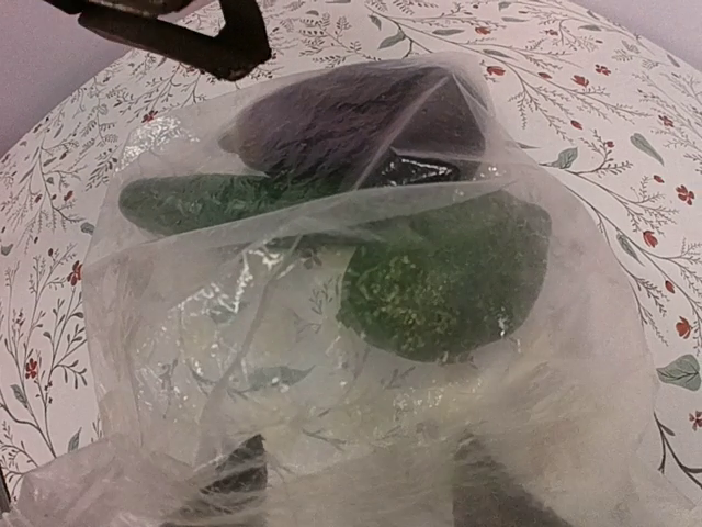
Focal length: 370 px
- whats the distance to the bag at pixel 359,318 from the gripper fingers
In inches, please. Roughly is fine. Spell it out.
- Three inches.
